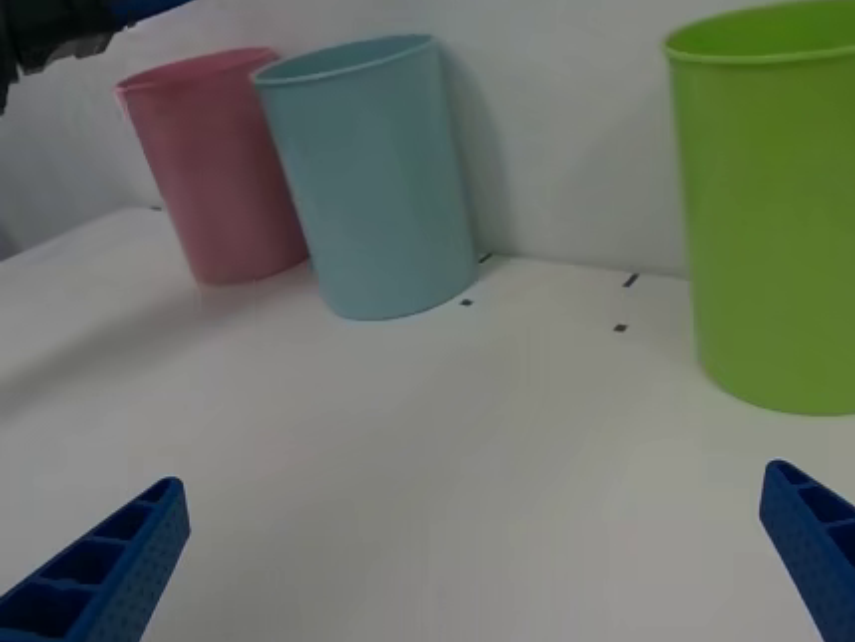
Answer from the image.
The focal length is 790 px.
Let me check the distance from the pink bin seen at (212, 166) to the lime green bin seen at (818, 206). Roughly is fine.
55 cm.
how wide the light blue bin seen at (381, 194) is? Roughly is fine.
15 cm.
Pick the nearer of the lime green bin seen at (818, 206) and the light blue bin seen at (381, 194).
The lime green bin.
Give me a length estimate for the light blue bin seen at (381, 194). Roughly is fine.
25 cm.
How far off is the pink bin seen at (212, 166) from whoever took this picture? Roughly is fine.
74 cm.
